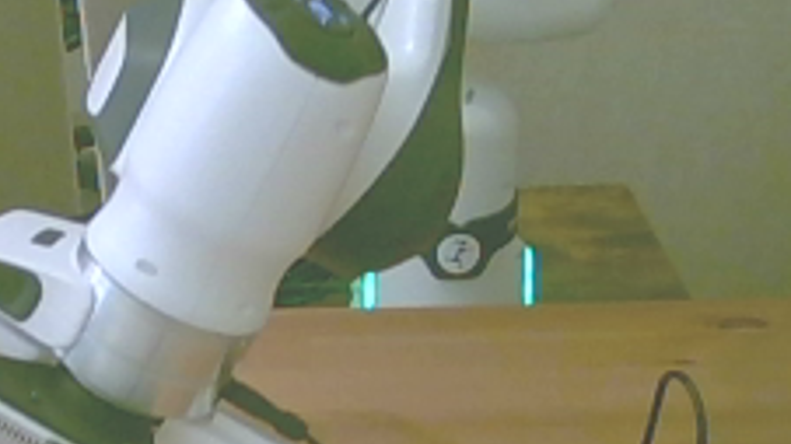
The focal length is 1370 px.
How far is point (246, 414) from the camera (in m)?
0.608
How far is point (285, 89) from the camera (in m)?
0.515
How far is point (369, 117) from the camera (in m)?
0.542
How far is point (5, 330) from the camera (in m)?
0.591
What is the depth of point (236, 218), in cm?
53.5
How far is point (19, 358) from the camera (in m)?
0.605
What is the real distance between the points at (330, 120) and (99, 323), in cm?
12.6
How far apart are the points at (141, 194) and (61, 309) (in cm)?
6.2
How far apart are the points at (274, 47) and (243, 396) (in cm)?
15.9
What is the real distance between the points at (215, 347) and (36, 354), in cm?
8.1
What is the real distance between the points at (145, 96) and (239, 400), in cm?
13.7
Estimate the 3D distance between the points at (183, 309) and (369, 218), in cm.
12.2
